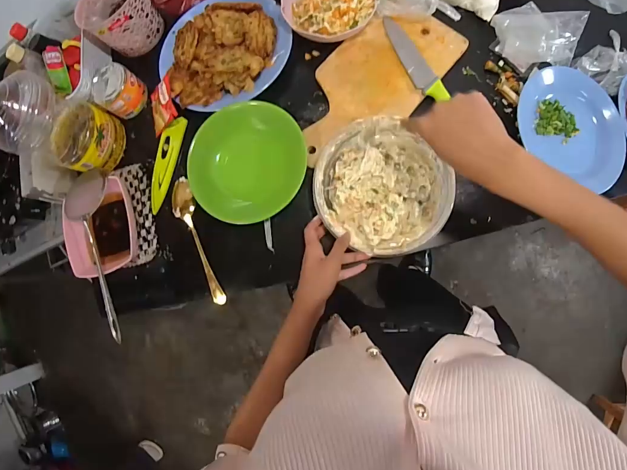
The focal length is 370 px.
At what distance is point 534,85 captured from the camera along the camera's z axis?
48.0 centimetres

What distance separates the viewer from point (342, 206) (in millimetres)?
519

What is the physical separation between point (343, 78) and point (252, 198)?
0.224 m

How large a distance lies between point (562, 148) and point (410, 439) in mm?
530

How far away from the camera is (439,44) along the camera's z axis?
0.504 metres

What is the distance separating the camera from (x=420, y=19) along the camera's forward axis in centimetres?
50.4

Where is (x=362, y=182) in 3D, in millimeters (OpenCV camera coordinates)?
(68, -73, 508)

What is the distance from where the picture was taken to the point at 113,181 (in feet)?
1.747

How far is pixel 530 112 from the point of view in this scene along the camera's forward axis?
0.484 m

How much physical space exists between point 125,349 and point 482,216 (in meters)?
1.476

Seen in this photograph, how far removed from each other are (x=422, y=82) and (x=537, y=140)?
208mm

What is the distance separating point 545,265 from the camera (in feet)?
4.042

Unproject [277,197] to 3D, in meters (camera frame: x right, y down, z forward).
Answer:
(-0.051, -0.052, 0.508)

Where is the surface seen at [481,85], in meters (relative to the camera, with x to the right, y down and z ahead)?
(0.264, -0.243, 0.514)

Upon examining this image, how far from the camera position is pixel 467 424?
18.9cm

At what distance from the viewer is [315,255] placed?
17.57 inches
